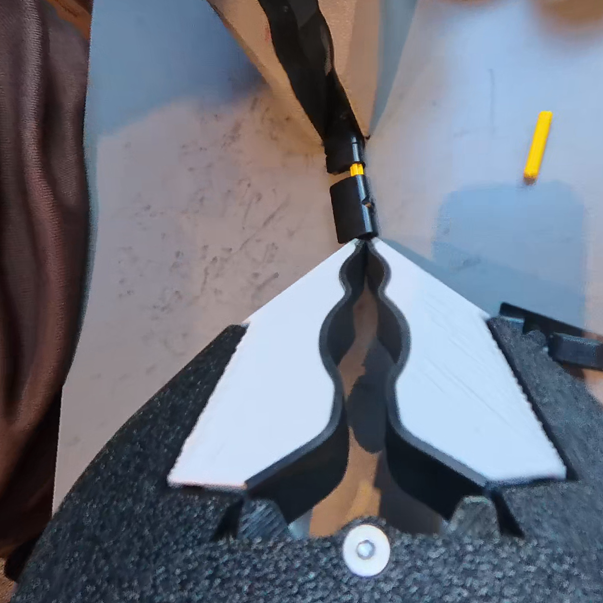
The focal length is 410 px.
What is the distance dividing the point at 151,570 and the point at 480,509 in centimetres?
4.5

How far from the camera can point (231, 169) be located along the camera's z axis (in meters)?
0.187

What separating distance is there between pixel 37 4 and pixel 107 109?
56 mm

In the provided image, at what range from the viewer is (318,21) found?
0.581 ft

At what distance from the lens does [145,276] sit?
7.83 inches

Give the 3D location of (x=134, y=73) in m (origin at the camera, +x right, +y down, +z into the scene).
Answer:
(-0.083, -0.118, 0.226)

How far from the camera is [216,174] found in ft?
0.625

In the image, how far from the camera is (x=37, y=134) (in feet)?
0.696

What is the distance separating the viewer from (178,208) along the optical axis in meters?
0.197

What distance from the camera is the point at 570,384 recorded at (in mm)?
73

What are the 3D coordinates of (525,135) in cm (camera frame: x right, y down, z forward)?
(7.8, -5.8, 13.1)

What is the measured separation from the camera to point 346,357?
150 mm

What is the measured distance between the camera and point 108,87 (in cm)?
23.2

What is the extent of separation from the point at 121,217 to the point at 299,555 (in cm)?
19.3

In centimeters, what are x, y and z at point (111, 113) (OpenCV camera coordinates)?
(-9.4, -9.7, 22.8)
